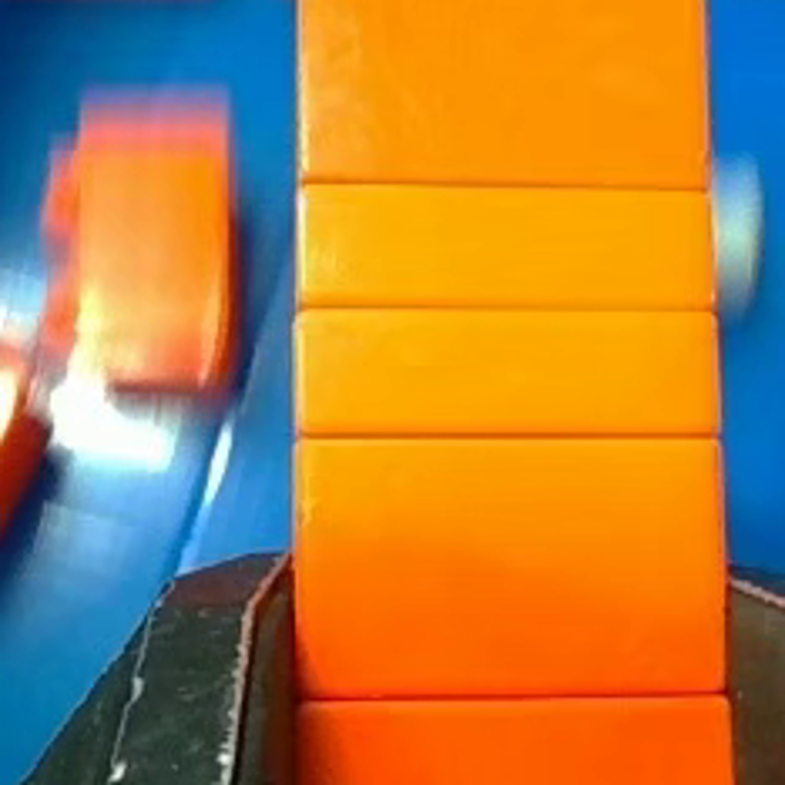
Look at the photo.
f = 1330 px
### Camera-to-block range, in cm? Round it. Digits only.
10

### From the image, estimate how long the block really is. [cm] Round it. Digits only.
3

